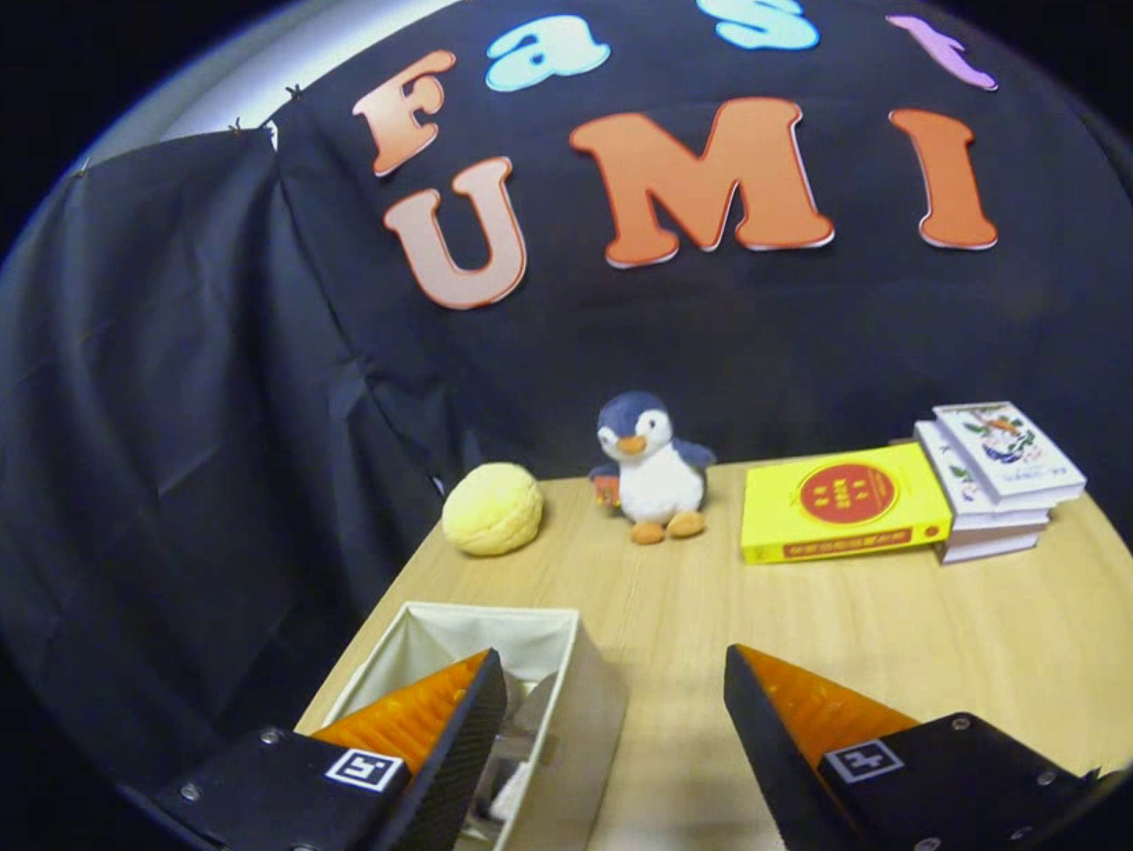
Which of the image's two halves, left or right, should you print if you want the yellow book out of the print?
Left

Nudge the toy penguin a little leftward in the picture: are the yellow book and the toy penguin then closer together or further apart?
Further apart

